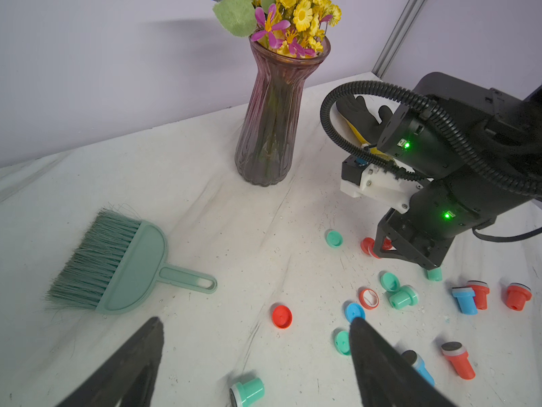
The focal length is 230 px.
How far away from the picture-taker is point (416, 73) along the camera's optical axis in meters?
0.689

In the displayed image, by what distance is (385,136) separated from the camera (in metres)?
0.222

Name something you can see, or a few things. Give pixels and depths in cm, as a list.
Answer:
- teal brush (122, 260): 29.6 cm

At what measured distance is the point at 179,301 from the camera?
29.5cm

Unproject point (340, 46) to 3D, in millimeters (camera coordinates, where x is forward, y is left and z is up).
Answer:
(596, -178, 380)

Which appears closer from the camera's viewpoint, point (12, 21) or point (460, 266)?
point (12, 21)

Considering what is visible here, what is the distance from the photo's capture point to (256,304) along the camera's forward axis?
312mm

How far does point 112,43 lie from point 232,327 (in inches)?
16.66

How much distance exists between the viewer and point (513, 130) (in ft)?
0.561

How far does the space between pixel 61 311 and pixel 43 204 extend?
15.9 cm

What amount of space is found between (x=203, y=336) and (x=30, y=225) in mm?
286

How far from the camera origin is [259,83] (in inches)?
11.55

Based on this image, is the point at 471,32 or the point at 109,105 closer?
the point at 109,105

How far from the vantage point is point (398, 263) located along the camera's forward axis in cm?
38.8

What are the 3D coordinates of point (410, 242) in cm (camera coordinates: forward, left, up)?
(26.2, -15.4, -4.1)

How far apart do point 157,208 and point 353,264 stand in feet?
1.062

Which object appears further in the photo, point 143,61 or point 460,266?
point 460,266

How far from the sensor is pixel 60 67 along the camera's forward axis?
1.027ft
